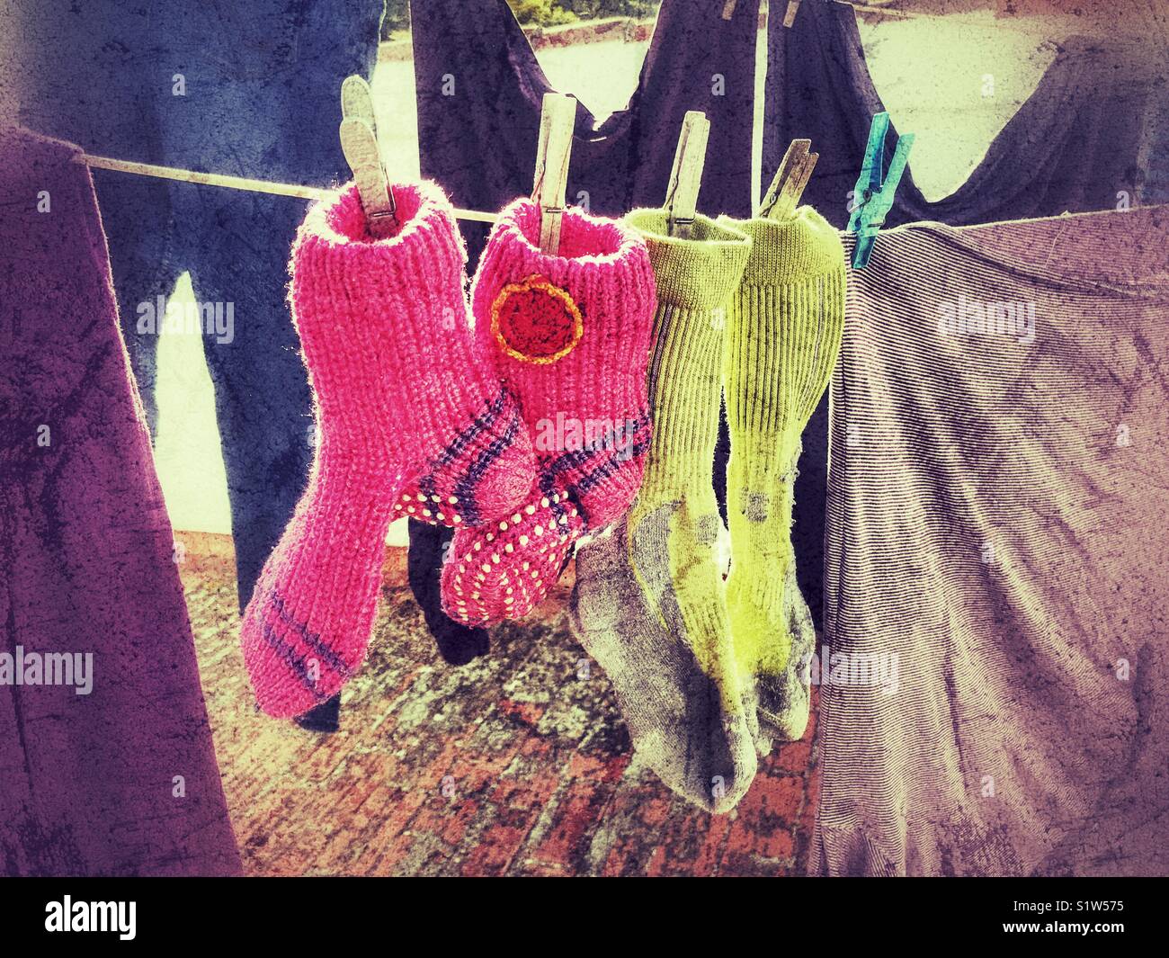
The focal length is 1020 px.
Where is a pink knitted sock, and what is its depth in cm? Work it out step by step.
Position in the image: (377, 432)
Endpoints: (307, 708), (432, 183)
Size in the image = sqrt((432 - 307)**2 + (708 - 183)**2) = 540 px
True size ~ 23.2 cm
Depth = focal length * true size / size in the image = 1020 * 23.2 / 540 = 43.8 cm
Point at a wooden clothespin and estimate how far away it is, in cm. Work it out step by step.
Position in the image: (553, 166)
Endpoints: (546, 253), (559, 94)
Size in the image = sqrt((559 - 546)**2 + (253 - 94)**2) = 160 px
True size ~ 6.7 cm
Depth = focal length * true size / size in the image = 1020 * 6.7 / 160 = 42.7 cm
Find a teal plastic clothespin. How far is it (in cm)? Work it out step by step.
Position in the image: (876, 189)
Endpoints: (857, 268), (887, 113)
Size in the image = sqrt((887 - 857)**2 + (268 - 113)**2) = 158 px
True size ~ 8.1 cm
Depth = focal length * true size / size in the image = 1020 * 8.1 / 158 = 52.3 cm
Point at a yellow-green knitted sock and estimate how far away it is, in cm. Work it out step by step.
Position in the image: (686, 444)
Endpoints: (697, 220), (728, 711)
Size in the image = sqrt((728 - 697)**2 + (711 - 220)**2) = 492 px
True size ~ 24.6 cm
Depth = focal length * true size / size in the image = 1020 * 24.6 / 492 = 51.0 cm
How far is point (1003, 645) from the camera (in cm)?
65.1
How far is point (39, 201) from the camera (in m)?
0.460
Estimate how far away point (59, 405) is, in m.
0.479
